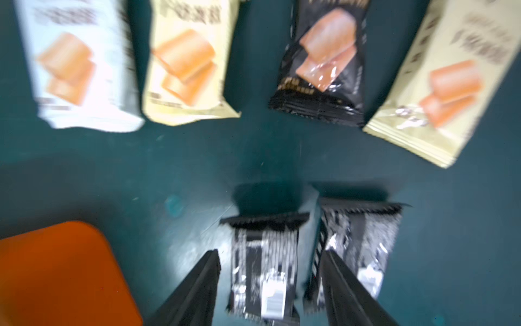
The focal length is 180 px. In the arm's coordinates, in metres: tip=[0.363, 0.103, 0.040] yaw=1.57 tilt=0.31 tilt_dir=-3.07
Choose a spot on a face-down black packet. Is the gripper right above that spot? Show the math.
Face-down black packet: pixel (265, 259)
Spot straight below the gripper: (263, 248)
Offset right in the image ≈ 0.001 m
Offset up in the image ≈ -0.007 m
Image right, in the arm's axes = (cos(yaw), sin(yaw)) = (cos(1.57), sin(1.57)) = (0.001, 1.000)
Image up, in the arm's axes = (-sin(yaw), cos(yaw)) = (-1.000, 0.001)
Move = offset right × image right + offset up × image up = 0.001 × (0.001, 1.000) + (-0.007) × (-1.000, 0.001) = (0.007, 0.001) m
Goal = tip + move = (0.363, 0.103) + (0.007, 0.001) = (0.370, 0.104) m
Length of the move = √(0.007² + 0.001²) = 0.007 m
Lined up (within 0.02 m)? 0.007 < 0.02, so yes
